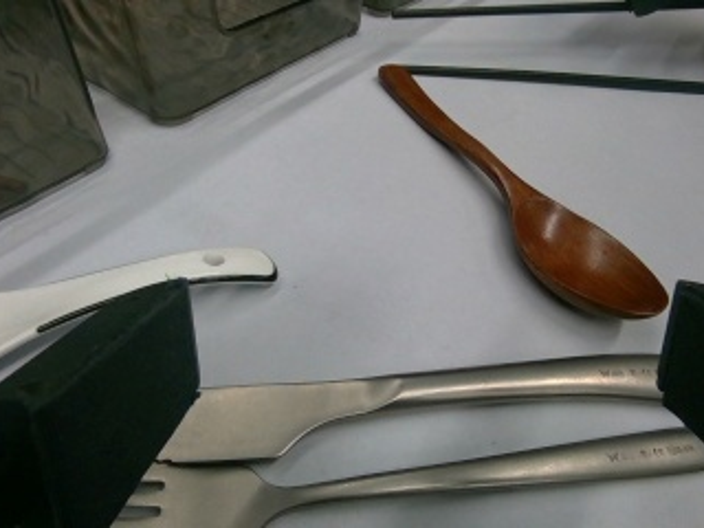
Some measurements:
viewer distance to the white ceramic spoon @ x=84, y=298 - 14.2cm
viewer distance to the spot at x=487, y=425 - 13.7cm
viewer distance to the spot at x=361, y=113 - 23.9cm
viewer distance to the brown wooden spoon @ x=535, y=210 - 18.4cm
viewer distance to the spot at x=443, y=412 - 13.9cm
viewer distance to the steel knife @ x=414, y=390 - 13.9cm
